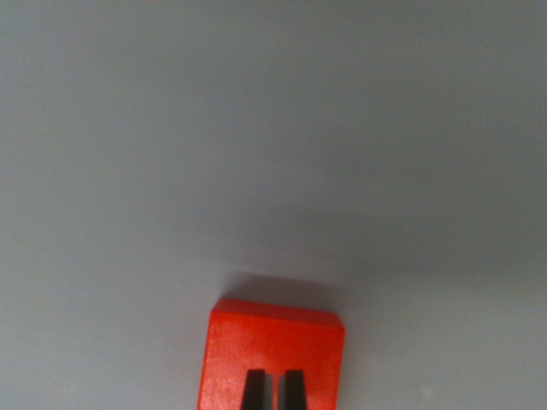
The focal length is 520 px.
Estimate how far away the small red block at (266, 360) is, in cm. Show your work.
Physical size ≈ 4.4 cm
Edge pixels: (205, 353), (340, 370)
Size in pixels = √((340 − 205)² + (370 − 353)²) = 136 px
Depth = focal length × physical size / size in pixels = 520 × 4.4 / 136 = 16.8 cm
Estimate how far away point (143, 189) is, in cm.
18.7
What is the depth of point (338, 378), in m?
0.170
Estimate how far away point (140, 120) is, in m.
0.187
